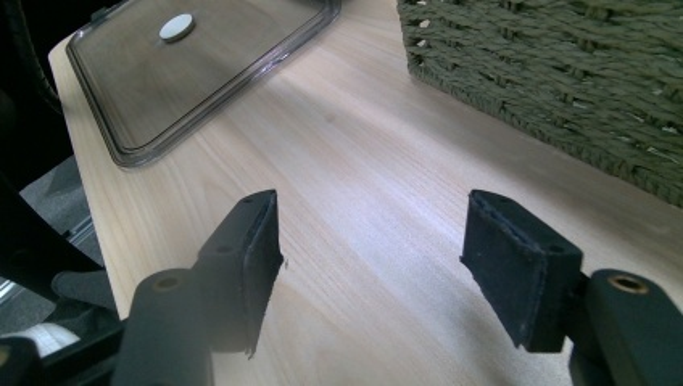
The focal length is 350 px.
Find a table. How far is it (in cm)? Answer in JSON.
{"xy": [363, 161], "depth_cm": 18.0}
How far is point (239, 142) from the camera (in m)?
0.219
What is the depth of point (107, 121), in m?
0.276
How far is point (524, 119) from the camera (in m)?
0.153
